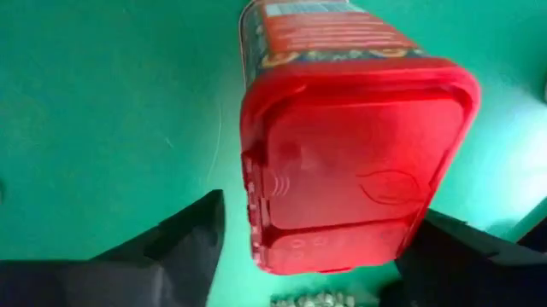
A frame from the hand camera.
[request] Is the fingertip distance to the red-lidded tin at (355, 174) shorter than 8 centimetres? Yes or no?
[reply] Yes
